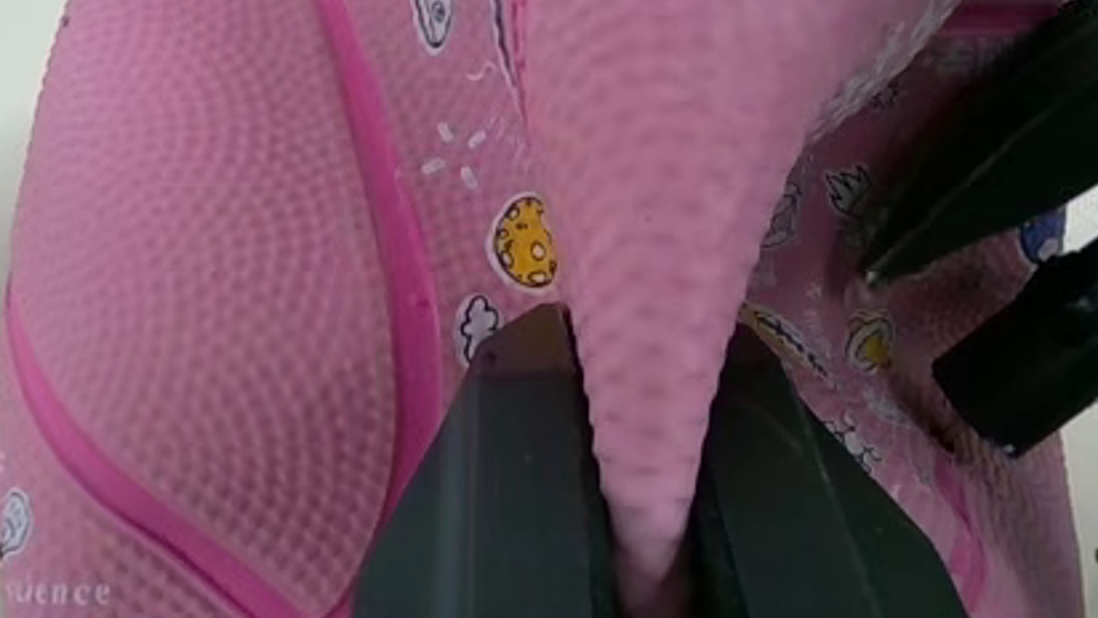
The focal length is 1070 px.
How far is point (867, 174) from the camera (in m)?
0.135
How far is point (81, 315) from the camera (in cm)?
11.4
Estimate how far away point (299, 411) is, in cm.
10.5
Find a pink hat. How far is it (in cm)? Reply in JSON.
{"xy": [454, 123], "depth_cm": 11.4}
